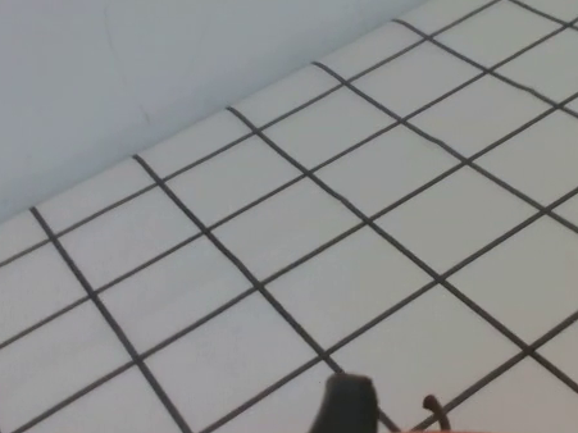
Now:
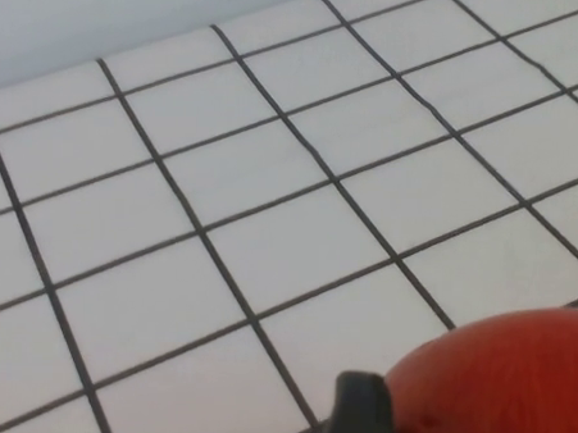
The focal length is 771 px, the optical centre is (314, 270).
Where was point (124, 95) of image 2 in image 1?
[58, 237]
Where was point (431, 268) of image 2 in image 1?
[355, 358]
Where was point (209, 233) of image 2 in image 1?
[146, 360]
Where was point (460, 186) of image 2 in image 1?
[376, 271]
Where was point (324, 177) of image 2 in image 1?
[249, 285]
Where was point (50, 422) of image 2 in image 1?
out of view
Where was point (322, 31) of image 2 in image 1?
[236, 141]
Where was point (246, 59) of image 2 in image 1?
[170, 180]
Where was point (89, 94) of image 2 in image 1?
[22, 243]
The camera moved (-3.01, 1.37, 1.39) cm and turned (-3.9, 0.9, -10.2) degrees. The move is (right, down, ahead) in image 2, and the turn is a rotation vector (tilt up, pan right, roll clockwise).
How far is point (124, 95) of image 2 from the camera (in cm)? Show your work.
Same point in image 1: (58, 237)
Lens distortion: small
Corrected for the turn = (58, 237) rotated by (3.9, -0.9, 10.2) degrees = (57, 138)
Parallax in x = 57 - 124 = -67 px
Pixels from centre = 57 - 314 = -257 px
Depth = (focal length * move right - pixels from centre * move ahead) / parallax = (771 * (-3.01) - (-257) * 1.39) / (-67) = (-2320.71 - (-357.23)) / (-67) = -1963.48 / (-67) = 29.3 cm
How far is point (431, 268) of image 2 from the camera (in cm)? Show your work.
Same point in image 1: (355, 358)
Lens distortion: small
Corrected for the turn = (355, 358) rotated by (3.9, -0.9, 10.2) degrees = (331, 310)
Parallax in x = 331 - 431 = -100 px
Pixels from centre = 331 - 314 = 17 px
Depth = (focal length * move right - pixels from centre * move ahead) / parallax = (771 * (-3.01) - 17 * 1.39) / (-100) = (-2320.71 - 23.63) / (-100) = -2344.34 / (-100) = 23.4 cm
